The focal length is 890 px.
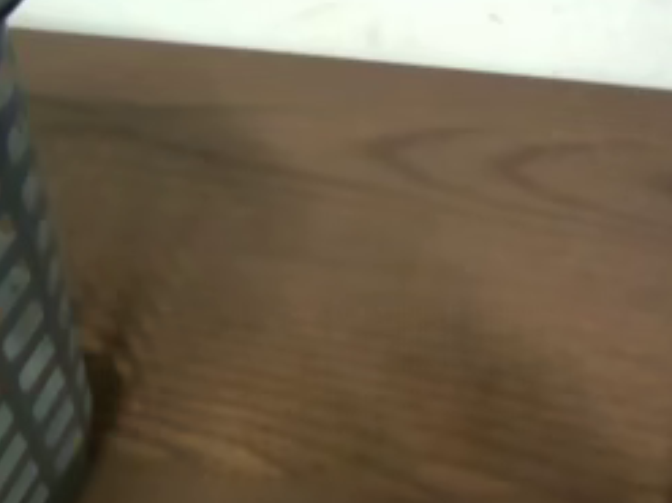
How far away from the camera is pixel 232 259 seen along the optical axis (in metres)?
0.539

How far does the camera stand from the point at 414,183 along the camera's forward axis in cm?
57.6

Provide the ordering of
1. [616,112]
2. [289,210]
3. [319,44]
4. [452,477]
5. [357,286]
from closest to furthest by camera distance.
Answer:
[452,477] < [357,286] < [289,210] < [616,112] < [319,44]

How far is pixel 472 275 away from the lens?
522 mm

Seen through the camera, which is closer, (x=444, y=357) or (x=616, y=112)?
(x=444, y=357)

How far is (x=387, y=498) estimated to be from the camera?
43.0 centimetres

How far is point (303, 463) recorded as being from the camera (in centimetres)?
44.6

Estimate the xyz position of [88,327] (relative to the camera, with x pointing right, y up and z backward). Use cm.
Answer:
(-14.0, -4.4, -51.0)

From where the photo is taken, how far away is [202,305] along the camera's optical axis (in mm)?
517

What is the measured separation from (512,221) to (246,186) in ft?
0.568

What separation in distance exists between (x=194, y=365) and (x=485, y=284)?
0.568 feet

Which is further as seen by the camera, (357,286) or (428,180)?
(428,180)

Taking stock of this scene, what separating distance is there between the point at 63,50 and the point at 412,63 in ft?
0.875

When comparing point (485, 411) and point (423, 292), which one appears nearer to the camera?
point (485, 411)

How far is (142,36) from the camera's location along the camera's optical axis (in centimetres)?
70.5

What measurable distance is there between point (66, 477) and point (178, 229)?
19.0 centimetres

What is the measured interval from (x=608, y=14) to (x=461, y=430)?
319 millimetres

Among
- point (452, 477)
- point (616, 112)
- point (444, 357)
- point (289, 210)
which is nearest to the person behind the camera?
point (452, 477)

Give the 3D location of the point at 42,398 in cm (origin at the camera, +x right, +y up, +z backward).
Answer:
(-11.9, -6.0, -36.5)

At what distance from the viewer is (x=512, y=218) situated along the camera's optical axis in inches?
21.69

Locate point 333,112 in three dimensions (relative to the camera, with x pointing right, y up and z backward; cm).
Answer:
(-0.1, 9.7, -62.8)

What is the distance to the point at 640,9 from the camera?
591 mm

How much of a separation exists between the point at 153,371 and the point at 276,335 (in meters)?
0.069
